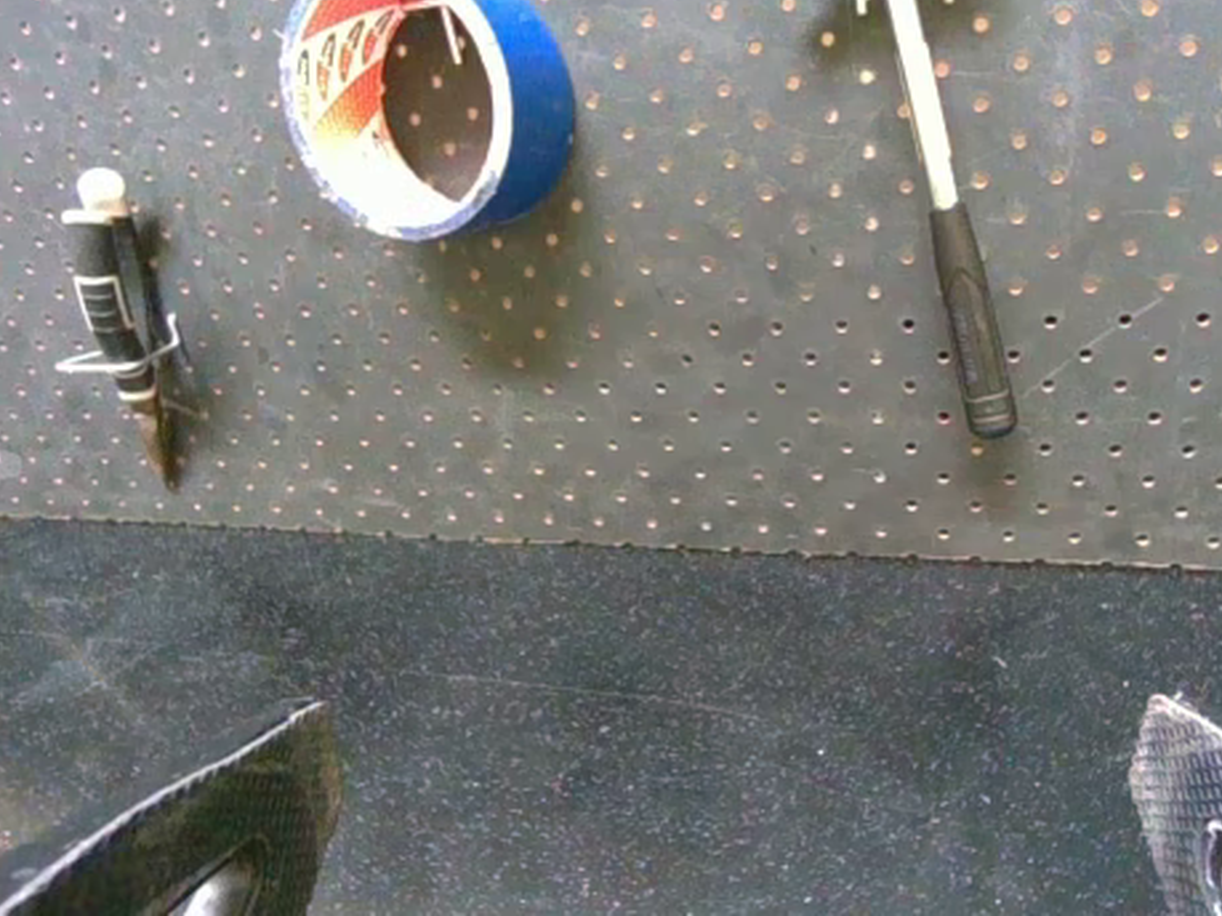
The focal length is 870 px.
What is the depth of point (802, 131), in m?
0.313
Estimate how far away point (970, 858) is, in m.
0.250
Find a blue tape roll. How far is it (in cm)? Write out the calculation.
Pixel: (331, 14)
Edge pixels: (283, 98), (573, 98)
Apparent size = 573 − 283 = 290 px
True size ≈ 9.8 cm
Depth = focal length × true size ÷ apparent size = 870 × 9.8 ÷ 290 = 29.4 cm
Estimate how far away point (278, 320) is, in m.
0.401
